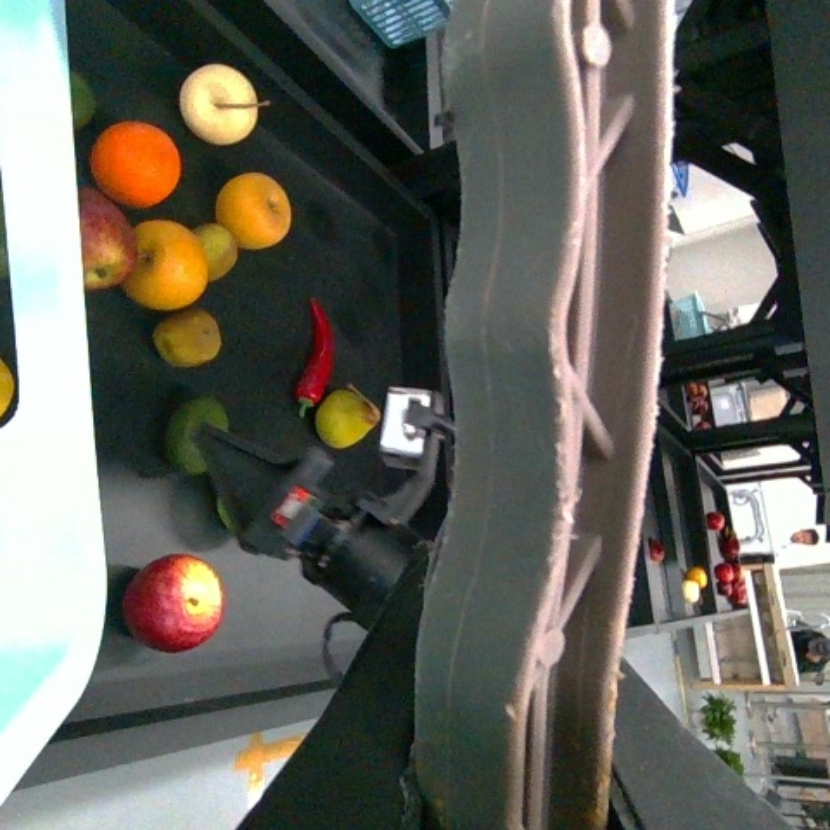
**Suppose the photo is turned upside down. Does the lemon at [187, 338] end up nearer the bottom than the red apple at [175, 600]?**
yes

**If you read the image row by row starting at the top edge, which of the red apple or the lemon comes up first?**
the lemon

